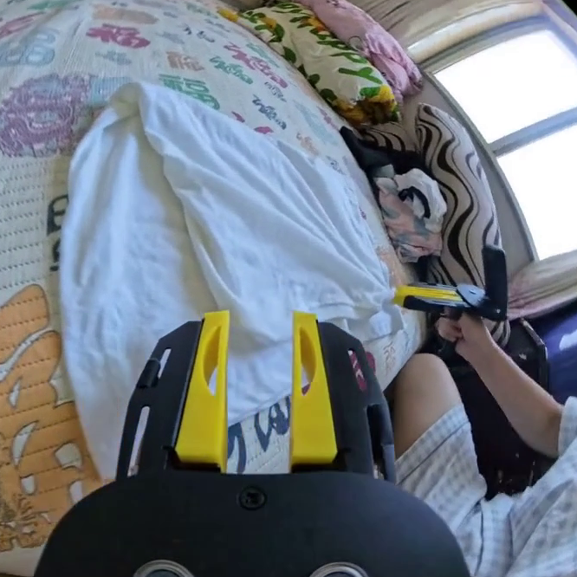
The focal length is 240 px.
Does the surface at <148, 107> sit beyond the 20 inches mark from the camera?
no
How far does the camera sit from the surface at <182, 197>?
8.9 inches
How far off is the surface at <330, 477> from whoever took this picture?
1.9 inches
How much is the distance from the surface at <330, 477> to the surface at <148, 107>?
13.9 inches
How far is the surface at <161, 391> from me, looking through this camera?
2.8 inches
How far apart, point to point, are the surface at <234, 422> and the surface at <182, 197>?
9.0 inches
What's the distance from my viewpoint to the surface at <68, 385>?
4.6 inches
Given the surface at <234, 422> and the surface at <68, 387>, return the one closer to the camera.
the surface at <68, 387>
